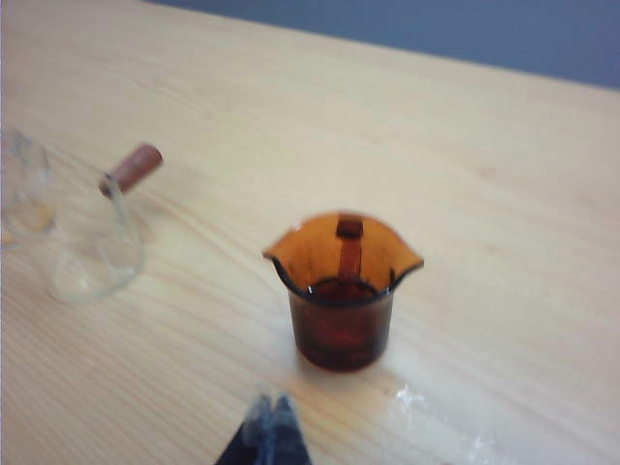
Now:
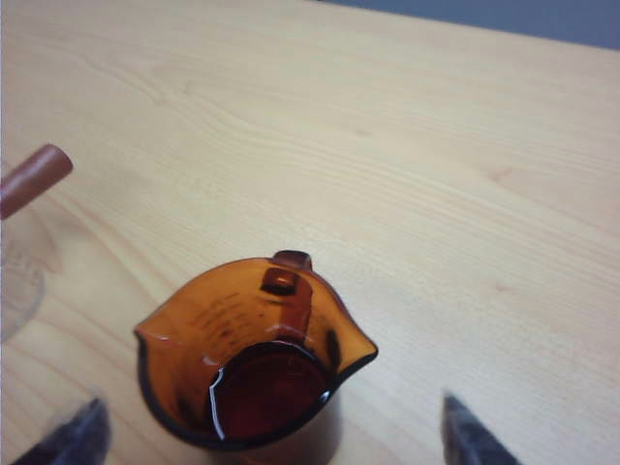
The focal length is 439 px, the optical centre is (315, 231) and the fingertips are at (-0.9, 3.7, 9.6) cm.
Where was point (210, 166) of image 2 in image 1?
[259, 165]
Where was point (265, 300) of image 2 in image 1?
[337, 243]
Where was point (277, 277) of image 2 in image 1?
[347, 224]
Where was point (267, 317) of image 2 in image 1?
[337, 256]
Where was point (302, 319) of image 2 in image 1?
[361, 257]
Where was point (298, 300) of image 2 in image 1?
[360, 243]
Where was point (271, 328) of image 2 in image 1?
[339, 266]
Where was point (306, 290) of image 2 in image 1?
[368, 233]
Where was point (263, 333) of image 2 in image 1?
[333, 269]
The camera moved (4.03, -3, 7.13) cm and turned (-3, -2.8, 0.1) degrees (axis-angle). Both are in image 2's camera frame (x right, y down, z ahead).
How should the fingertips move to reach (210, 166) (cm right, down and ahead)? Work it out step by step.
Match in image 1: (259, 165)
Lens distortion: small
Corrected for the turn = (259, 165) rotated by (3, 2.8, -0.1) degrees = (280, 142)
Parallax in x = 280 - 210 = 70 px
Pixels from centre = 280 - 315 = -35 px
Depth = (focal length × move right - pixels from centre × move ahead) / parallax = (439 × 4.03 - (-35) × 7.13) / 70 = (1769.17 - (-249.55)) / 70 = 2018.72 / 70 = 28.8 cm
Right of the camera = (x - centre x) × depth / focal length = (210 - 315) × 28.8 / 439 = -6.9 cm
Down from the camera = (y - centre y) × depth / focal length = (166 - 231) × 28.8 / 439 = -4.3 cm
Offset = (right, down, depth) - fingertips = (-6.9, -4.3, 28.8) - (-0.9, 3.7, 9.6) = (-6.0, -8.0, 19.2) cm
Would closing now pinch that exact spot? no
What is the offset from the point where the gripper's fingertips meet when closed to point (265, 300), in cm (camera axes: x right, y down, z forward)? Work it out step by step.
Match in image 1: (337, 243)
Lens distortion: small
Corrected for the turn = (337, 243) rotated by (3, 2.8, -0.1) degrees = (359, 220)
Parallax in x = 359 - 265 = 94 px
Pixels from centre = 359 - 315 = 44 px
Depth = (focal length × move right - pixels from centre × move ahead) / parallax = (439 × 4.03 - 44 × 7.13) / 94 = (1769.17 - 313.72) / 94 = 1455.45 / 94 = 15.5 cm
Right of the camera = (x - centre x) × depth / focal length = (265 - 315) × 15.5 / 439 = -1.8 cm
Down from the camera = (y - centre y) × depth / focal length = (300 - 231) × 15.5 / 439 = 2.4 cm
Offset = (right, down, depth) - fingertips = (-1.8, 2.4, 15.5) - (-0.9, 3.7, 9.6) = (-0.9, -1.3, 5.9) cm
Would closing now pinch that exact spot? no
